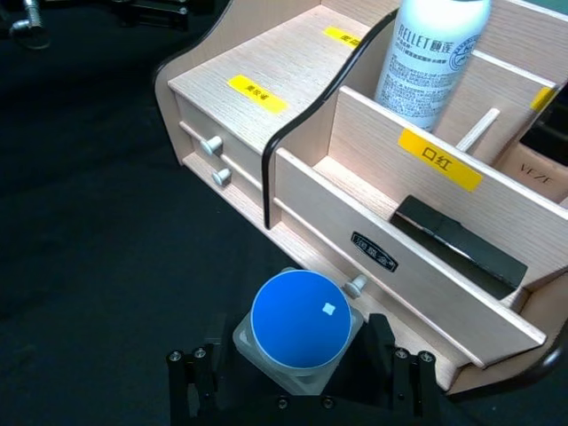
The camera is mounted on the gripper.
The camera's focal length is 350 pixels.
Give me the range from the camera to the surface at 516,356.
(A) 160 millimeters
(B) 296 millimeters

(A) 160 millimeters

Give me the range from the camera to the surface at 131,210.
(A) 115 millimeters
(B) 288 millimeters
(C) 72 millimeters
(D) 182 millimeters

(B) 288 millimeters

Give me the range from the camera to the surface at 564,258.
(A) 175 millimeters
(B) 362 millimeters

(A) 175 millimeters

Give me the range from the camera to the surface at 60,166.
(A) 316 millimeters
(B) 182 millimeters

(A) 316 millimeters

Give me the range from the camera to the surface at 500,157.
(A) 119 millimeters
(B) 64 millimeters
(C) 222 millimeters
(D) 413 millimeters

(C) 222 millimeters

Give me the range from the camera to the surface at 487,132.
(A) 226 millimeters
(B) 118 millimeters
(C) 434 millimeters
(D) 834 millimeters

(A) 226 millimeters

